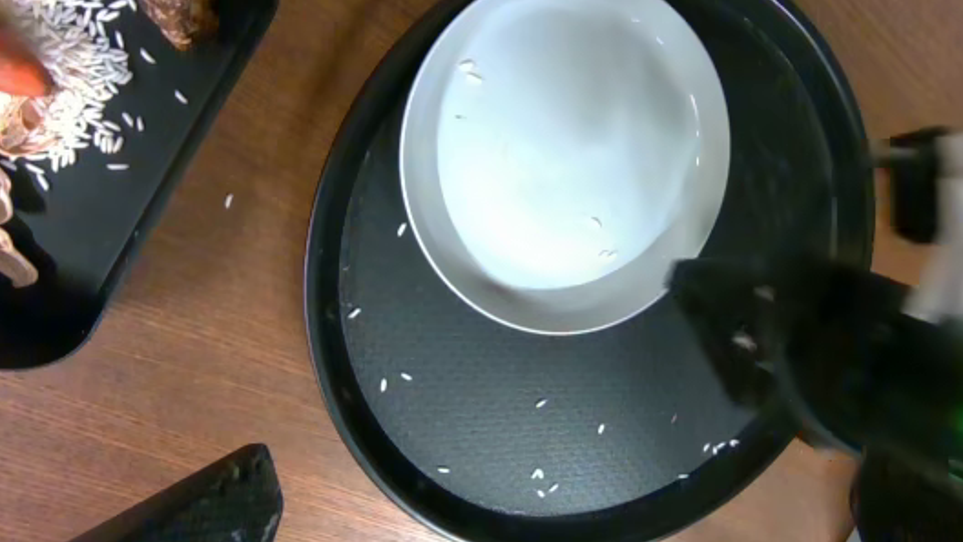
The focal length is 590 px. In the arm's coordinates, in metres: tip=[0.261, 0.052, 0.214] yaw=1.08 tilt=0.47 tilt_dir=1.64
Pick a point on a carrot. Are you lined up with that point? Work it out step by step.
Carrot: at (15, 72)
Spot straight below the gripper: (393, 241)
Offset right in the image ≈ -0.134 m
Offset up in the image ≈ 0.073 m
Image right, in the arm's axes = (cos(yaw), sin(yaw)) = (cos(1.08), sin(1.08)) = (0.471, 0.882)
Image up, in the arm's axes = (-sin(yaw), cos(yaw)) = (-0.882, 0.471)
Move = offset right × image right + offset up × image up = -0.134 × (0.471, 0.882) + 0.073 × (-0.882, 0.471) = (-0.128, -0.084) m
Target = tip + move = (0.261, 0.052) + (-0.128, -0.084) = (0.133, -0.032) m
Distance to move = √((-0.128)² + (-0.084)²) = 0.153 m
Lined up (within 0.02 m)? 0.153 ≥ 0.02, so no
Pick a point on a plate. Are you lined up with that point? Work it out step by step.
Plate: at (566, 137)
Spot straight below the gripper: (393, 241)
Offset right in the image ≈ 0.090 m
Offset up in the image ≈ 0.052 m
Image right, in the arm's axes = (cos(yaw), sin(yaw)) = (cos(1.08), sin(1.08)) = (0.471, 0.882)
Image up, in the arm's axes = (-sin(yaw), cos(yaw)) = (-0.882, 0.471)
Move = offset right × image right + offset up × image up = 0.090 × (0.471, 0.882) + 0.052 × (-0.882, 0.471) = (-0.003, 0.104) m
Target = tip + move = (0.261, 0.052) + (-0.003, 0.104) = (0.258, 0.156) m
Distance to move = √((-0.003)² + 0.104²) = 0.104 m
Lined up (within 0.02 m)? 0.104 ≥ 0.02, so no
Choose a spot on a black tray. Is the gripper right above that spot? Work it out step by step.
Black tray: at (81, 225)
Spot straight below the gripper: (393, 241)
Offset right in the image ≈ -0.127 m
Offset up in the image ≈ 0.014 m
Image right, in the arm's axes = (cos(yaw), sin(yaw)) = (cos(1.08), sin(1.08)) = (0.471, 0.882)
Image up, in the arm's axes = (-sin(yaw), cos(yaw)) = (-0.882, 0.471)
Move = offset right × image right + offset up × image up = -0.127 × (0.471, 0.882) + 0.014 × (-0.882, 0.471) = (-0.072, -0.105) m
Target = tip + move = (0.261, 0.052) + (-0.072, -0.105) = (0.189, -0.053) m
Distance to move = √((-0.072)² + (-0.105)²) = 0.127 m
Lined up (within 0.02 m)? 0.127 ≥ 0.02, so no
